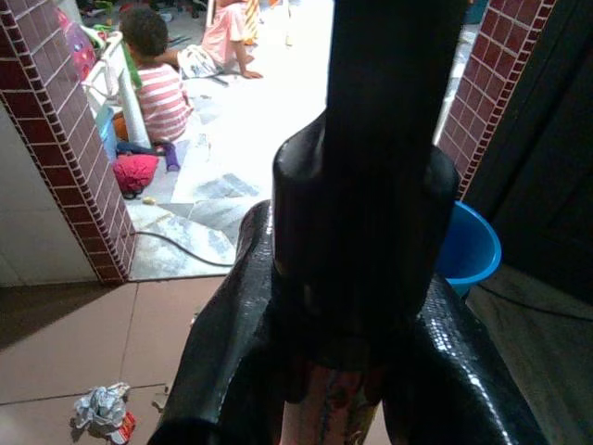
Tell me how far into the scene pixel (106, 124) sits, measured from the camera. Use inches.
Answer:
Depth: 47.9 inches.
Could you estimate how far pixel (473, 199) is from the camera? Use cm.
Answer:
It's about 102.2 centimeters away.
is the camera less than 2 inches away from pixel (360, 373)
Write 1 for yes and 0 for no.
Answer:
0
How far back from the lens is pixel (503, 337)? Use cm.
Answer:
I'd estimate 91.3 centimeters.
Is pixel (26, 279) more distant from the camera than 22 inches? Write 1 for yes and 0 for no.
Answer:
1
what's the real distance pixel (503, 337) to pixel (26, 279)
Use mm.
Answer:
My estimate is 1189 millimeters.
